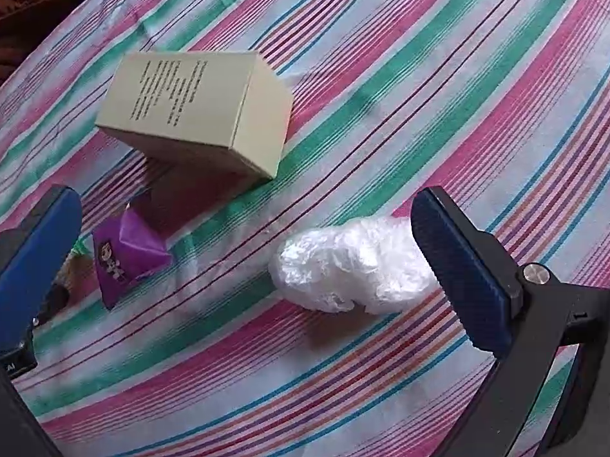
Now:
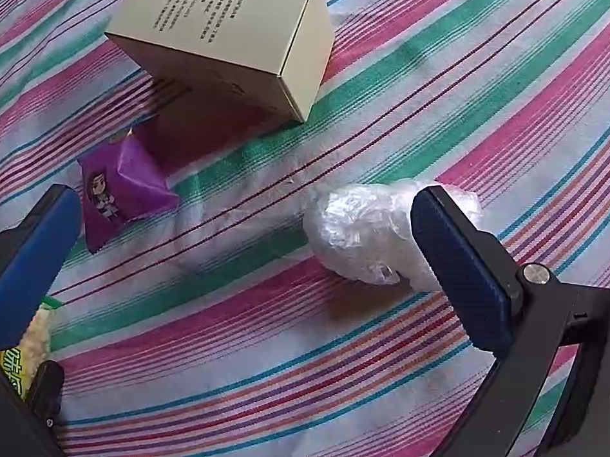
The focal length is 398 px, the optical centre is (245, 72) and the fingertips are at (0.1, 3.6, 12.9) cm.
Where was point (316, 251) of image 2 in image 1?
[280, 289]
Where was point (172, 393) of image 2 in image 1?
[189, 423]
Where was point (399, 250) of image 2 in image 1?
[344, 282]
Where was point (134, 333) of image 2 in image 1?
[152, 375]
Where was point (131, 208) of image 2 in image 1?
[134, 269]
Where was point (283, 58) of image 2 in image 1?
[232, 133]
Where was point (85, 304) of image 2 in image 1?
[110, 355]
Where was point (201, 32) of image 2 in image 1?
[168, 117]
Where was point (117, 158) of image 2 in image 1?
[119, 228]
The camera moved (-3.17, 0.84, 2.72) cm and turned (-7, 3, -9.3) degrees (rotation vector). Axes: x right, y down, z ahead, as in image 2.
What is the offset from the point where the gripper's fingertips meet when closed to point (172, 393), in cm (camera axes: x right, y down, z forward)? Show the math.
Match in image 1: (189, 423)
Lens distortion: too large to triangulate
Depth ≈ 14.0 cm
Right of the camera ≈ -3.5 cm
Down from the camera ≈ 15.3 cm
From the fingertips = (right, down, depth) − fingertips = (-3.5, 15.3, 14.0) − (0.1, 3.6, 12.9) = (-3.6, 11.7, 1.1) cm
If I closed now, would that point be between the fingertips? no
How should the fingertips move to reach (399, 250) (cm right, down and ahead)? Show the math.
Match in image 1: (344, 282)
Lens distortion: too large to triangulate
Depth ≈ 11.4 cm
Right of the camera ≈ 5.0 cm
Down from the camera ≈ 5.9 cm
From the fingertips = (right, down, depth) − fingertips = (5.0, 5.9, 11.4) − (0.1, 3.6, 12.9) = (4.9, 2.3, -1.5) cm
If I closed now, would that point be between the fingertips? maybe
